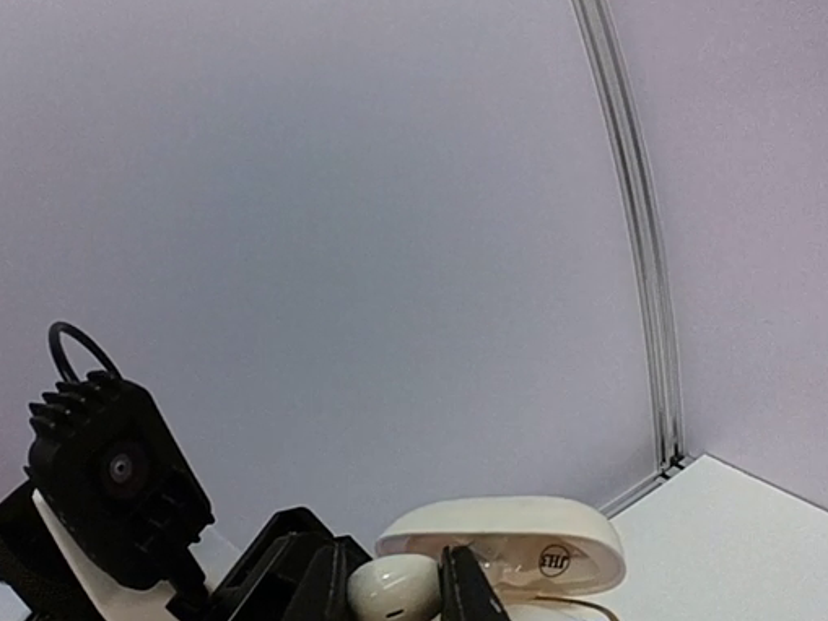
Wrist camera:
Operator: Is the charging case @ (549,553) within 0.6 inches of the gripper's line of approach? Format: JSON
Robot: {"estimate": false}
